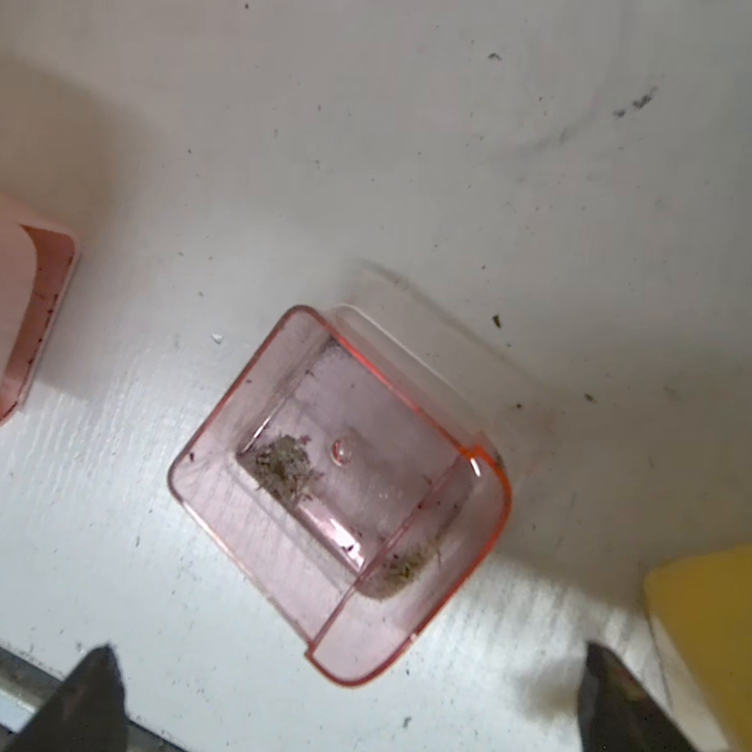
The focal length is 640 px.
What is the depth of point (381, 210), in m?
0.161
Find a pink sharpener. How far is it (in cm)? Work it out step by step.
Location: (352, 496)
Edges: (235, 384), (449, 598)
Span in the image = sqrt((449 - 235)^2 + (598 - 384)^2) = 303 px
Real span: about 7.3 cm
Depth = focal length * real span / span in the image = 640 * 7.3 / 303 = 15.4 cm
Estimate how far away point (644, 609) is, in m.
0.150
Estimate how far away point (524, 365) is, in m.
0.155
